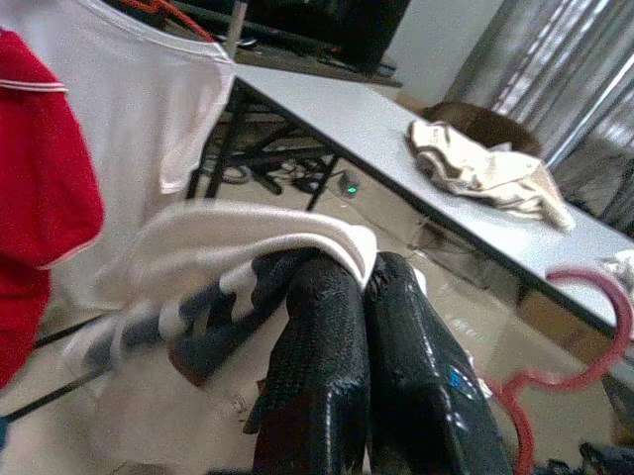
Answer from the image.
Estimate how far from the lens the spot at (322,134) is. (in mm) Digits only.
757

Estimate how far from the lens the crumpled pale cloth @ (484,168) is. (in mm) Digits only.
807

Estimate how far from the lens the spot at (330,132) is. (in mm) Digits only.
776

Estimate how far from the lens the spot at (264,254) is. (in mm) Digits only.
100

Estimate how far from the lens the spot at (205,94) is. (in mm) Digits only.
635

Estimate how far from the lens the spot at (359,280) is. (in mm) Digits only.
79

